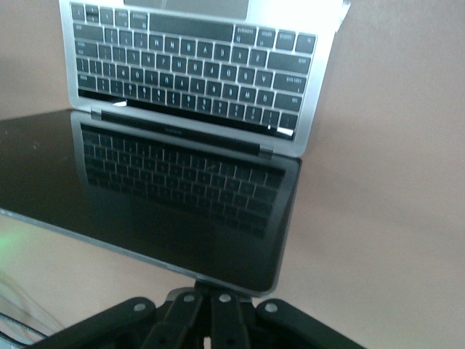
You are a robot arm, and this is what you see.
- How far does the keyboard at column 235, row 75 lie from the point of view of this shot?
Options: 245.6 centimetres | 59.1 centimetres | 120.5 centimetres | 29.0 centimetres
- 29.0 centimetres
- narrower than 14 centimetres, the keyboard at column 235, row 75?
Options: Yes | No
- Yes
